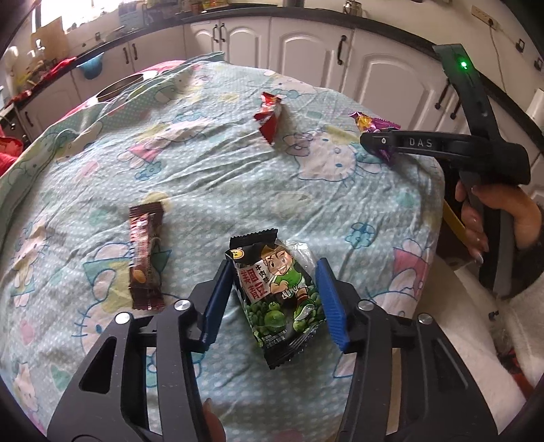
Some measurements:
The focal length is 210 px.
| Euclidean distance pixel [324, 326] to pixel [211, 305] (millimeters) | 71 |
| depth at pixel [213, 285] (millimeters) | 89 |
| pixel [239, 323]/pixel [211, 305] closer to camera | pixel [211, 305] |
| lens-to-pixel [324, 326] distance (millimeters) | 109 |
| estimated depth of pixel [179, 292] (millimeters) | 116 |
